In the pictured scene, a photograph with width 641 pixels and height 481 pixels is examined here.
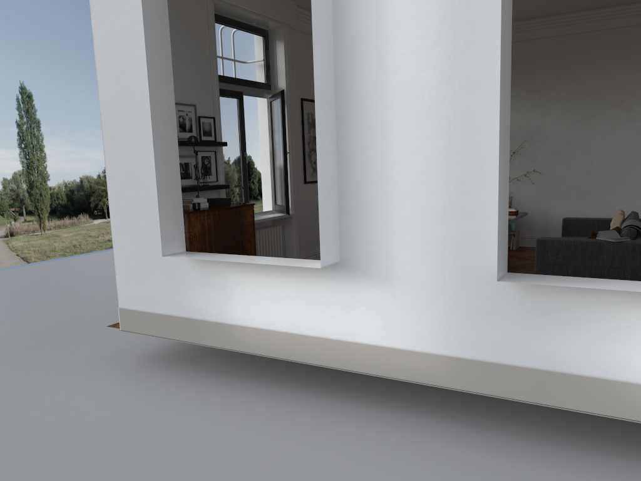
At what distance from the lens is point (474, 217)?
12.4ft

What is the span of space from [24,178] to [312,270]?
19.4ft

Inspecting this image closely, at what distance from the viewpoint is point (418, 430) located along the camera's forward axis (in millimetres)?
4259

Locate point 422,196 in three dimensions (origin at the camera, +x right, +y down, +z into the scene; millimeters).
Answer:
(728, -395, 3945)

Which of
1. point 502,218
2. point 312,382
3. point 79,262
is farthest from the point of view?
point 79,262

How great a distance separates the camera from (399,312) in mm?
4180

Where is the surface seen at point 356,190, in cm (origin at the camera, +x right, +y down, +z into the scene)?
(27, -47, 420)

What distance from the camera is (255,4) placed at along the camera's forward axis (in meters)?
7.30

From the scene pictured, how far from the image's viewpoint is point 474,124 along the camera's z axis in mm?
3689

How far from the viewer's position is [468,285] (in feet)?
12.7

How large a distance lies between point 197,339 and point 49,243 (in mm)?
4697

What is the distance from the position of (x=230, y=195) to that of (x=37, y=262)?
3.44 metres

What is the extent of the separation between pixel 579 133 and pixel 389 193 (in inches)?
273

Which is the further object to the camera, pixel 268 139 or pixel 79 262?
pixel 79 262

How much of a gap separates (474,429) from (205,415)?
218 cm

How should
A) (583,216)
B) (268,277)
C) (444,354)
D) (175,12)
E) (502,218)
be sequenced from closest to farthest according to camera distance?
1. (502,218)
2. (444,354)
3. (268,277)
4. (175,12)
5. (583,216)

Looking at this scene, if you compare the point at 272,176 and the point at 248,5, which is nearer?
the point at 248,5

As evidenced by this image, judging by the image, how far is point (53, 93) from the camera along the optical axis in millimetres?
8642

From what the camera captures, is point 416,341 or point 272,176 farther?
point 272,176

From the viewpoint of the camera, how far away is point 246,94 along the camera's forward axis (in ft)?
26.0

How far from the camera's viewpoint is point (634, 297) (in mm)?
3370

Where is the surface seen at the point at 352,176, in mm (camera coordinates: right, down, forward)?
(244, -577, 4200)

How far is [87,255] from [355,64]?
11.5m
